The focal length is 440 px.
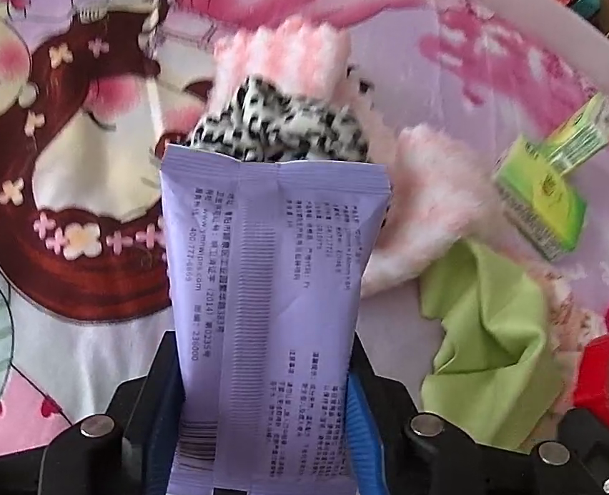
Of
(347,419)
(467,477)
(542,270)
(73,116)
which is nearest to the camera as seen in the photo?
(467,477)

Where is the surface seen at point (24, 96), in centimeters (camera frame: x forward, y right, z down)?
(17.5, -13.6, -7.4)

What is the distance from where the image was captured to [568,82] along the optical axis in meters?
0.332

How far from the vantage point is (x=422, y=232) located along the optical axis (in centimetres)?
16.7

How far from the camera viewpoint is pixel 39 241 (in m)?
0.158

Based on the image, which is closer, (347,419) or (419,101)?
(347,419)

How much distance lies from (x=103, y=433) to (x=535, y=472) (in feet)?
0.270

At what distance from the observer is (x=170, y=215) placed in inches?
4.17

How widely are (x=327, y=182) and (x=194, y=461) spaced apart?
8.1cm

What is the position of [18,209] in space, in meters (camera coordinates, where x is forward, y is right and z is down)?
(0.160, -0.122, -0.016)

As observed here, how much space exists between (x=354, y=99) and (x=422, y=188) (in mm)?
68

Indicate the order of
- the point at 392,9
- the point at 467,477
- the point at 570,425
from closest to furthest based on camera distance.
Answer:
the point at 467,477 < the point at 570,425 < the point at 392,9

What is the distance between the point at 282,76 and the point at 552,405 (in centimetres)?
20.0

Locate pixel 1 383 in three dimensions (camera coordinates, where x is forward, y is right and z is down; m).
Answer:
(0.132, -0.113, 0.054)

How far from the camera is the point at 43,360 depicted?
0.141 meters

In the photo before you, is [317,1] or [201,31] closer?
[201,31]

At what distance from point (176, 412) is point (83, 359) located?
75 mm

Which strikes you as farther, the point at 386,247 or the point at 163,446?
the point at 386,247

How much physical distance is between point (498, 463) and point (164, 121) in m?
0.191

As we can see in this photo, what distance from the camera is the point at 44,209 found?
0.535ft

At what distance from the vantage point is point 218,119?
158mm

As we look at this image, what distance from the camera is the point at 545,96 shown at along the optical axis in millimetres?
305

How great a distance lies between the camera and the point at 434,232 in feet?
0.543
